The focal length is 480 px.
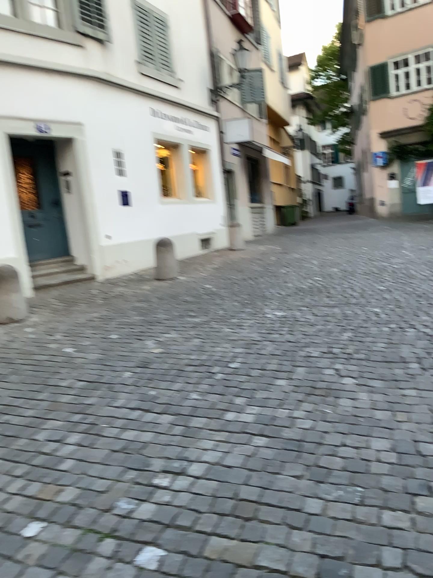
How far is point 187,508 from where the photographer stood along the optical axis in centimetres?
204

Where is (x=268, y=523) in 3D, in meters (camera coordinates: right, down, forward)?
(0.21, 0.95, 1.90)

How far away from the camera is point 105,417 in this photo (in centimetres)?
294

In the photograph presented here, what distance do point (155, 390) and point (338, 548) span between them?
180 centimetres

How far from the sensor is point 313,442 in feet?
8.07

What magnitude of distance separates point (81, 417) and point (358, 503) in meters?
1.73

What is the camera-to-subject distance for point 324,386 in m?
3.15

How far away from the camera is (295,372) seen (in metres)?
3.43

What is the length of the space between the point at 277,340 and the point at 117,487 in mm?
2194

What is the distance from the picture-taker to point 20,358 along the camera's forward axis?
414 centimetres

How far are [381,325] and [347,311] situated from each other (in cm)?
51

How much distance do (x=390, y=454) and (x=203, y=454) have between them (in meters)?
0.92

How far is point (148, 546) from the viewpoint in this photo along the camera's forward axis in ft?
5.93

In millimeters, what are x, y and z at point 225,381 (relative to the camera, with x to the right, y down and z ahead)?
(70, 695, 3375)

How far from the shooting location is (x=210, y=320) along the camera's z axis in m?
4.97

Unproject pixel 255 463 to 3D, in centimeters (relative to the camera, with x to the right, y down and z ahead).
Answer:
(19, 87, 233)

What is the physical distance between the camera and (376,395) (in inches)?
117

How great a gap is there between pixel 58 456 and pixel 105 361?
1.45 m
